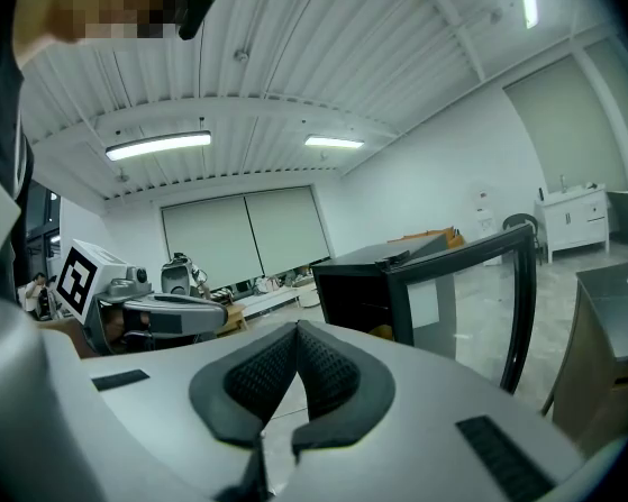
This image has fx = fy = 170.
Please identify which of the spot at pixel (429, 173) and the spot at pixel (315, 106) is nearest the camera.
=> the spot at pixel (315, 106)
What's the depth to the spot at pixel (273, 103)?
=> 1.6 m
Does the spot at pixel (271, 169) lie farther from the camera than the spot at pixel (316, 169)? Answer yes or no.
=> no
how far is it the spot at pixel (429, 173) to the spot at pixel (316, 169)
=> 2.7 m
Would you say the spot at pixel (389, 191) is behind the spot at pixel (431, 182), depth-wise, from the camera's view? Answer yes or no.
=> yes
